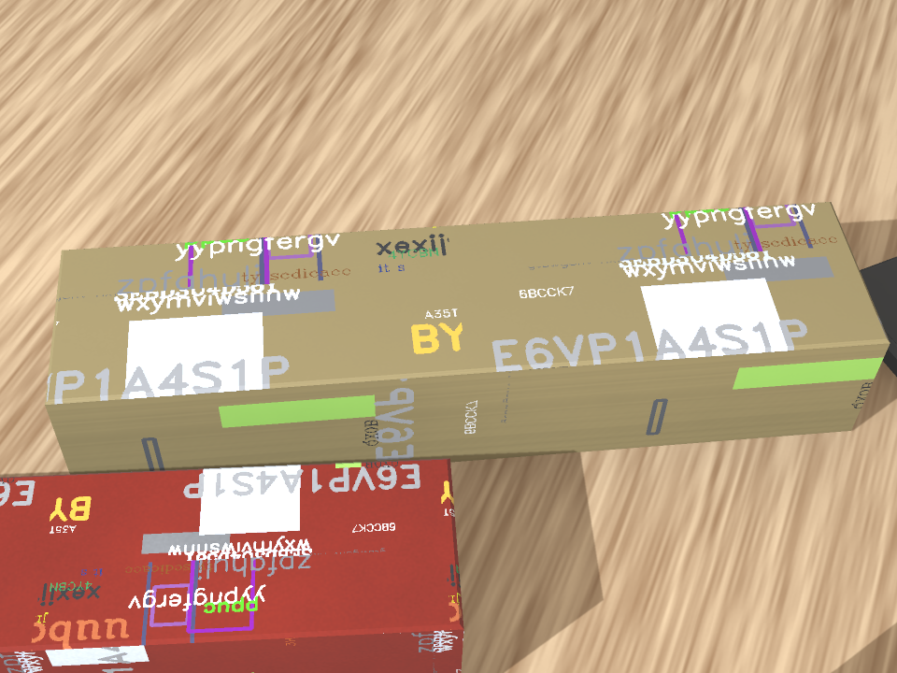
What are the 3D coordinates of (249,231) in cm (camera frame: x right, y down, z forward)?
(-5.8, -3.1, 38.0)

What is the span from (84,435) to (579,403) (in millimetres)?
117

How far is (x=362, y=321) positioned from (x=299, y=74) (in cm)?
14.4

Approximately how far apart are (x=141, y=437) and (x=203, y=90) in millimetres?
152

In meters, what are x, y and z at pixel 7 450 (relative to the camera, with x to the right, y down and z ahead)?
(-0.111, 0.029, 0.329)

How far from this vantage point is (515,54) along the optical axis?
434 mm

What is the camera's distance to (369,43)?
436 mm

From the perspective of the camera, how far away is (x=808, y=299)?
31.8cm

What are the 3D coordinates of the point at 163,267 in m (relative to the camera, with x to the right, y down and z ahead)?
(-0.070, -0.017, 0.320)

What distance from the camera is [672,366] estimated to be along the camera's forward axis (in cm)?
30.8

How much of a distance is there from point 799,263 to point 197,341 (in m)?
0.149

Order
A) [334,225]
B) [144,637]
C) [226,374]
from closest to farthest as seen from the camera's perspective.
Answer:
[144,637]
[226,374]
[334,225]

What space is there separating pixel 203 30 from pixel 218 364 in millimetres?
178

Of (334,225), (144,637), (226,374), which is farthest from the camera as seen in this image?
(334,225)

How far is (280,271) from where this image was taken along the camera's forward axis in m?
0.320

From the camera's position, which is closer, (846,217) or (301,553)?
(301,553)

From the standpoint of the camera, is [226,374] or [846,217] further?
[846,217]

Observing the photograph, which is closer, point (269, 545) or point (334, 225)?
point (269, 545)

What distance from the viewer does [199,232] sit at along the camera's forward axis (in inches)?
14.93

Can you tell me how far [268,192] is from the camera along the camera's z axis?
390 mm

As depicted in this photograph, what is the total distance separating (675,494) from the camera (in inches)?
12.80

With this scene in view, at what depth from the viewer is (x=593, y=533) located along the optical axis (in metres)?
0.318

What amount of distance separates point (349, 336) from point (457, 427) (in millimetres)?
35
